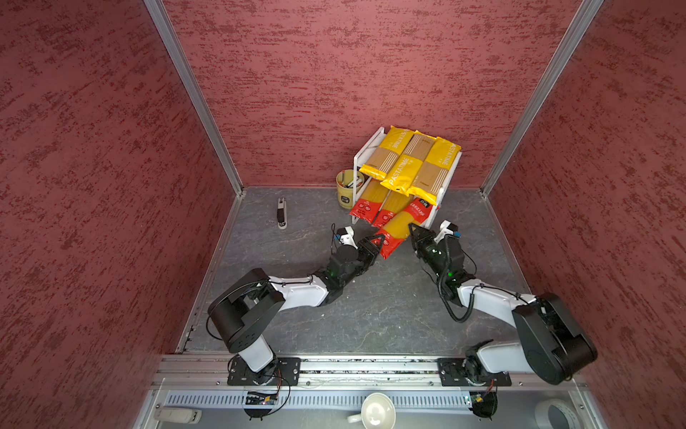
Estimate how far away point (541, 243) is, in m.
0.918
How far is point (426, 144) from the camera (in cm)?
87.5
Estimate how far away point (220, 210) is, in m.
1.114
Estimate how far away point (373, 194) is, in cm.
96.3
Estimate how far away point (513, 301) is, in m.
0.504
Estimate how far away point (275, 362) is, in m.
0.665
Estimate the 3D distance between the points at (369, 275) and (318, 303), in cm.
34.9
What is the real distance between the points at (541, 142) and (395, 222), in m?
0.601
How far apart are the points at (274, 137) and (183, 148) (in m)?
0.326
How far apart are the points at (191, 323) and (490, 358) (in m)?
0.921
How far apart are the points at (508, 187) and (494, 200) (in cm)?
12.7
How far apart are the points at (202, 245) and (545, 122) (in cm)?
131.9
